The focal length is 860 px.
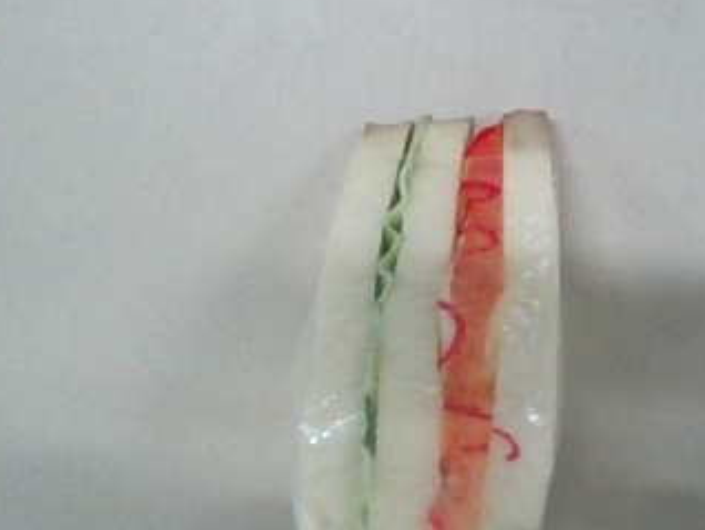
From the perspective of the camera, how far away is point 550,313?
158 mm

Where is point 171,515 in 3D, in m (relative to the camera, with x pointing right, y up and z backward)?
(-0.050, -0.070, -0.246)

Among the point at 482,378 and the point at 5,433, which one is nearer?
the point at 482,378

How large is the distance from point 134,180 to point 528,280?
0.383 ft

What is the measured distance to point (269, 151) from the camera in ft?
0.74

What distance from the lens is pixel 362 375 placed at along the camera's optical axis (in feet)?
0.52

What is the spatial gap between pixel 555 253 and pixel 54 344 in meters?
0.14

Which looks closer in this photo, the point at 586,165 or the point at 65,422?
the point at 586,165

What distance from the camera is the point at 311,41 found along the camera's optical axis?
0.22 meters

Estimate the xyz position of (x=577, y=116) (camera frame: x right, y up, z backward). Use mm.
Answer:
(56, 37, -209)

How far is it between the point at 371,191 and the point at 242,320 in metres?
0.07

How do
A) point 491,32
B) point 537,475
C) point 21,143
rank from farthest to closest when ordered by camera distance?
point 21,143, point 491,32, point 537,475

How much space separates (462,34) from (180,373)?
115 mm

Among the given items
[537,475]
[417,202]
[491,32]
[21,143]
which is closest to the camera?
[537,475]

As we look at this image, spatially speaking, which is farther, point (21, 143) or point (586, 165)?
point (21, 143)

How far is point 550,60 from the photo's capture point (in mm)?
208

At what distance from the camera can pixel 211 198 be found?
229 mm

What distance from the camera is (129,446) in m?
0.24

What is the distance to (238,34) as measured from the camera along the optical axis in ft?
0.73

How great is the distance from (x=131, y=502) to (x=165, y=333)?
5.0 cm

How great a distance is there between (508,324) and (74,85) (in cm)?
13.5

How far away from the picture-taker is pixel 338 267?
0.561ft

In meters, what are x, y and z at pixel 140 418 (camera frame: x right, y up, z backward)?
(-0.057, -0.042, -0.242)
